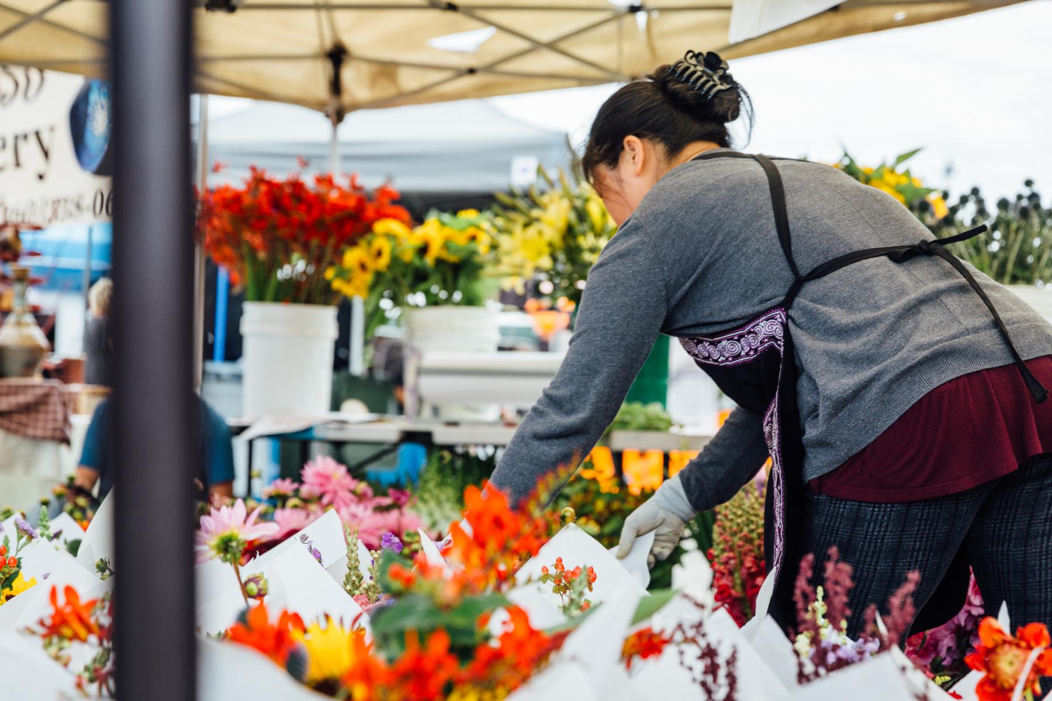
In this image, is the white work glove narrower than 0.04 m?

no

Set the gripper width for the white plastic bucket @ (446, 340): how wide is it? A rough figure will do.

It measures about 0.3 m.

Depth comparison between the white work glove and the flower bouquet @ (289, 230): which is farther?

That's the flower bouquet.

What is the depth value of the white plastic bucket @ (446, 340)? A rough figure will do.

Roughly 4.0 m from the viewpoint.

